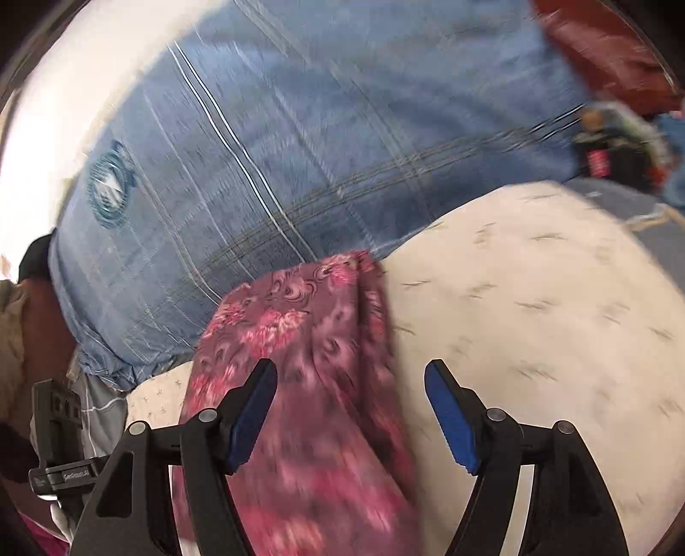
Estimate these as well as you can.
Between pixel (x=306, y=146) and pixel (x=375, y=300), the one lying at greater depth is pixel (x=306, y=146).
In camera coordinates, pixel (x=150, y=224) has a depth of 30 cm.
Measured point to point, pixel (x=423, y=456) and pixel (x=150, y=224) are 42 cm apart.
